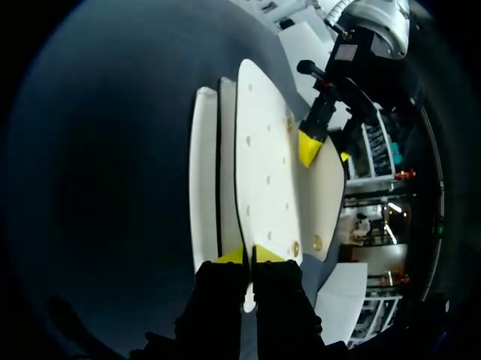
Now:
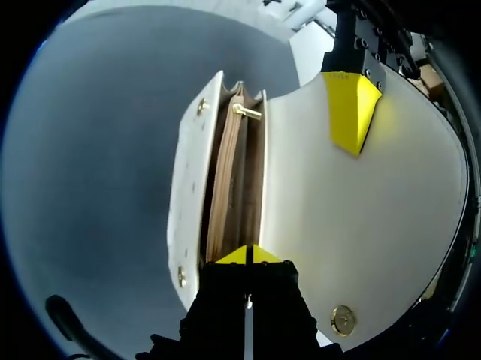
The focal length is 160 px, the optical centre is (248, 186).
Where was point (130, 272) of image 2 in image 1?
[160, 281]
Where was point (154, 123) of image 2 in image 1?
[189, 68]
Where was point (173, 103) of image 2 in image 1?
[207, 56]
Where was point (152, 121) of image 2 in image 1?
[188, 66]
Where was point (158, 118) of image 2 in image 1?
[194, 65]
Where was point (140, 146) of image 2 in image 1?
[173, 87]
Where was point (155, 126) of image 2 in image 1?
[191, 71]
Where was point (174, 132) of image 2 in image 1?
[212, 83]
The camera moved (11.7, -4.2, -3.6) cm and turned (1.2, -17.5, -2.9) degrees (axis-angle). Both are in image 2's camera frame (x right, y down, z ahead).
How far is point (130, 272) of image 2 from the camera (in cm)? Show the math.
Same point in image 1: (160, 281)
Lens distortion: too large to triangulate
Depth ≈ 14.5 cm
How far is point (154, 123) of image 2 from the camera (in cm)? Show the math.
Same point in image 1: (189, 68)
Lens distortion: too large to triangulate
Depth ≈ 18.3 cm
